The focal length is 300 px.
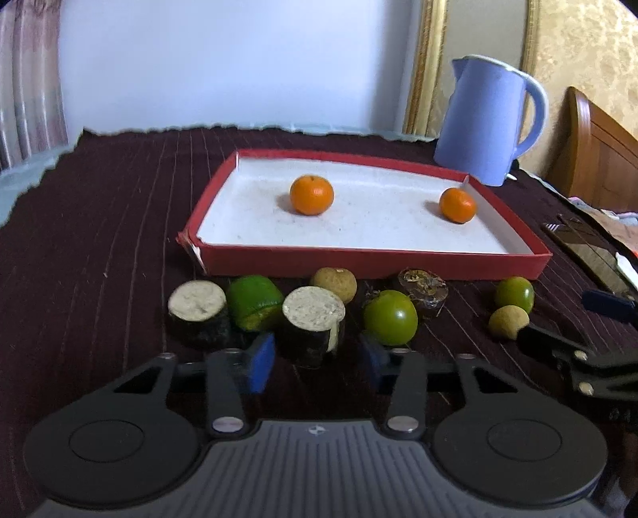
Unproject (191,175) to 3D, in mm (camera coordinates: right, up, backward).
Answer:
(-163, 118, -354)

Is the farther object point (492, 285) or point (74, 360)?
point (492, 285)

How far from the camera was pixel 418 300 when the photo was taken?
186mm

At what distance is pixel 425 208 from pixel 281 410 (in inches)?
11.05

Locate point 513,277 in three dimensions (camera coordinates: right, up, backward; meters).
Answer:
(0.159, -0.010, -0.203)

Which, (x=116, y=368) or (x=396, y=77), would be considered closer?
(x=116, y=368)

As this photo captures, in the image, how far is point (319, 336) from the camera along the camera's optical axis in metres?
0.144

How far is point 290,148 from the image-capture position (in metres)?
0.465

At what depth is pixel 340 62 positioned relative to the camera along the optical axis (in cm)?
73.7

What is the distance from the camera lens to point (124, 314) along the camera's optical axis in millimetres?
169

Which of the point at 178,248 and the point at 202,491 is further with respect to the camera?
the point at 178,248

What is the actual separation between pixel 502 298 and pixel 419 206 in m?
0.167

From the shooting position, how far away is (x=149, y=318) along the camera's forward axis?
171mm

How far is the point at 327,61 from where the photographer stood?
735mm

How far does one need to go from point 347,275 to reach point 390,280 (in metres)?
0.038

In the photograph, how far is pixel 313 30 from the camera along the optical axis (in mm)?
671

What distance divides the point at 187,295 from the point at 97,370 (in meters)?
0.076

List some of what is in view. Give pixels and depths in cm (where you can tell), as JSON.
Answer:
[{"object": "red tray", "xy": [375, 262], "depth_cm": 20.6}, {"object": "tan fruit", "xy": [333, 284]}, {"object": "green fruit", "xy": [390, 316], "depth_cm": 16.5}, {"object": "green chunk", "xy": [255, 302], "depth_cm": 16.2}]
